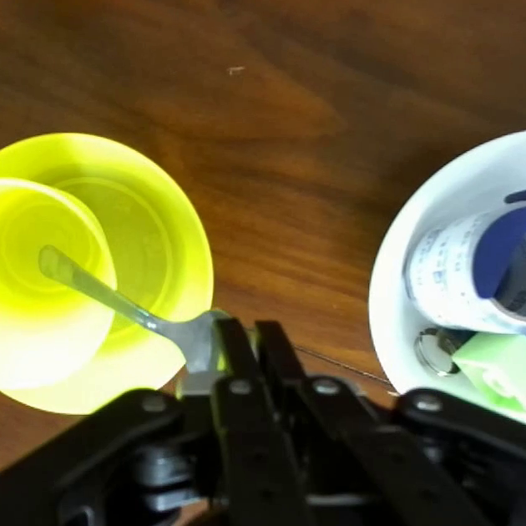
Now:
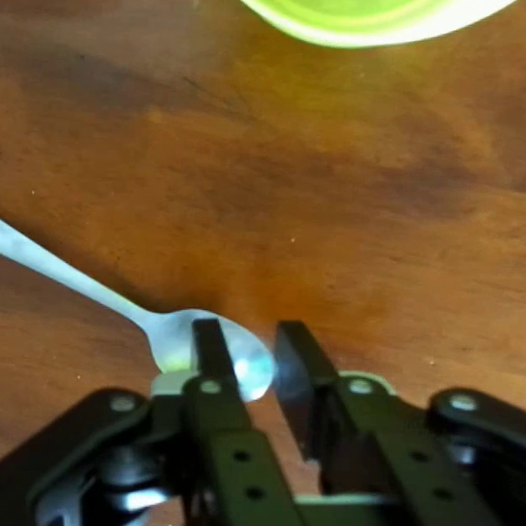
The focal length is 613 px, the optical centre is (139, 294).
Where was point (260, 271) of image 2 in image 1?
hidden
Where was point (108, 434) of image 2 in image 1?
on the gripper
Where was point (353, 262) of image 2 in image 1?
hidden
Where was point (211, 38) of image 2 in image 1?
out of view
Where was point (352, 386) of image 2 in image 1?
on the gripper
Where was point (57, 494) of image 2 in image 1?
on the gripper
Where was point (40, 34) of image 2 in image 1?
out of view
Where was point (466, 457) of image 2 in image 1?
on the gripper
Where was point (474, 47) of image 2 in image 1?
hidden
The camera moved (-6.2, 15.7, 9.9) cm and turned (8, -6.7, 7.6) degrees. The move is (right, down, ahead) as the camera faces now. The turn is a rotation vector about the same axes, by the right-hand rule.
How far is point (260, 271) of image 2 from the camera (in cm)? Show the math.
In image 1: hidden, so can't triangulate
Depth ≈ 21.9 cm
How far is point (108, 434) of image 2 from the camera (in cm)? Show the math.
In image 1: it moves with the camera, so can't triangulate
Depth ≈ 11.0 cm
